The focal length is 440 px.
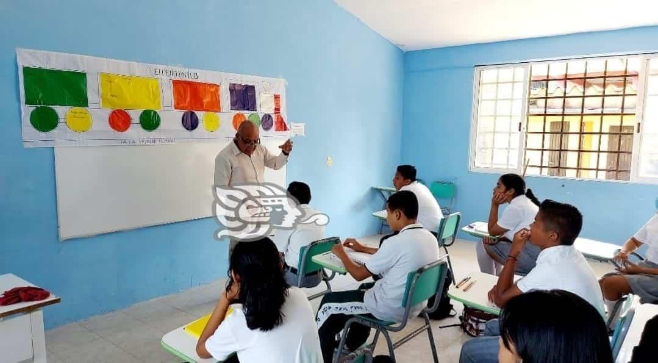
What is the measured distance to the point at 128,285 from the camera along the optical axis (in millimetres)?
3469

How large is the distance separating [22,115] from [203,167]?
141cm

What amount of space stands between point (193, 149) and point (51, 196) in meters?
1.15

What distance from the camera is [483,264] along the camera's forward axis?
12.2 ft

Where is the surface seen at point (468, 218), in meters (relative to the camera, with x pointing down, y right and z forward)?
(0.51, 1.93, 6.00)

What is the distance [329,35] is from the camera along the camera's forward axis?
5012mm

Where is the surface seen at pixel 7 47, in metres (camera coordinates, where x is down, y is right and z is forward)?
(-0.83, -2.00, 2.71)

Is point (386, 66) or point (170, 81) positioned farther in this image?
point (386, 66)

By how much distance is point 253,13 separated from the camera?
164 inches

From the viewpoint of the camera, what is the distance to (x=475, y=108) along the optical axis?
5914 mm

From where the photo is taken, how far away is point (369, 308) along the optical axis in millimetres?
2312

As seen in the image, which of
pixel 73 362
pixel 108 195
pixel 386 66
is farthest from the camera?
pixel 386 66

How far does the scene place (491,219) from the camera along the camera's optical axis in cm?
353

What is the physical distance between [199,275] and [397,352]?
2024 mm

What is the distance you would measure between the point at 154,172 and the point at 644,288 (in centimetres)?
355

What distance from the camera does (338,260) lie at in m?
2.61

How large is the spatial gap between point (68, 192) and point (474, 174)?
15.7ft

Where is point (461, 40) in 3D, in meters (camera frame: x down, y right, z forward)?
(-1.84, 1.73, 5.68)

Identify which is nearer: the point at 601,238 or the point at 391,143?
the point at 601,238

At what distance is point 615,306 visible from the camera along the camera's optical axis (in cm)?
206

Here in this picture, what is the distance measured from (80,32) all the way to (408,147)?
4.58 metres

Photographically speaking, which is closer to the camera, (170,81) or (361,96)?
(170,81)

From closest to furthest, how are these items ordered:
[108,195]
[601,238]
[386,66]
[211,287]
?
1. [108,195]
2. [211,287]
3. [601,238]
4. [386,66]
